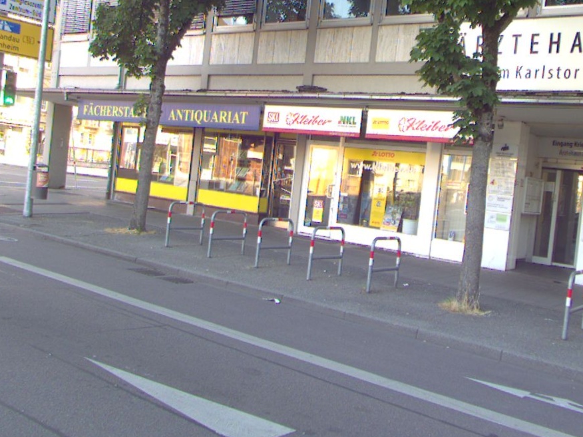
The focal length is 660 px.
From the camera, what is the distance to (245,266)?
35.6 ft

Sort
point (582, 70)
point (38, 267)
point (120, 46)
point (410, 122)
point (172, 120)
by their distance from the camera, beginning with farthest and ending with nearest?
point (172, 120) > point (120, 46) > point (410, 122) > point (582, 70) > point (38, 267)

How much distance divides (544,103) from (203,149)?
32.9 feet

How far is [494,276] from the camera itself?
12450mm

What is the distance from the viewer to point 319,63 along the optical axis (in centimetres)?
1594

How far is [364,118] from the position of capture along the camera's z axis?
1508cm

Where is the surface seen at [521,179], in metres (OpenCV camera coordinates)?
(4.67, -0.77, 13.20)

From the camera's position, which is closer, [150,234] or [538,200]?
[150,234]

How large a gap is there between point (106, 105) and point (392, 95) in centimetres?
914

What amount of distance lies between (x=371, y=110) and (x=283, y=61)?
424cm

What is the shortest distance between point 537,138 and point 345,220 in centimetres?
515

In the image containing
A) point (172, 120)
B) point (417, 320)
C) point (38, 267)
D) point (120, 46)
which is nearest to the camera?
point (417, 320)

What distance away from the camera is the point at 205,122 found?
629 inches

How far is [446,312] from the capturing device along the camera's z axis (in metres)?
8.69

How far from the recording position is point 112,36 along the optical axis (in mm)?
15179

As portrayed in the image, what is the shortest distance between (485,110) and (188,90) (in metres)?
9.07

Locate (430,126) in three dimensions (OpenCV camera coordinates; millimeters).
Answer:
(2654, -1683, 12367)

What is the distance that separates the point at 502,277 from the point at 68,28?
16.7m

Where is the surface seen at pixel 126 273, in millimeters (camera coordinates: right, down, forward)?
(-2368, 755, 9531)

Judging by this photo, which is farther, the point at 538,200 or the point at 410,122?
the point at 538,200

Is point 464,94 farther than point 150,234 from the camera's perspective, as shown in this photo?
No

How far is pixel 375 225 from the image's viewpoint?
15.5m

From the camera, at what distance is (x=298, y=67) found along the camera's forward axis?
16.3 metres
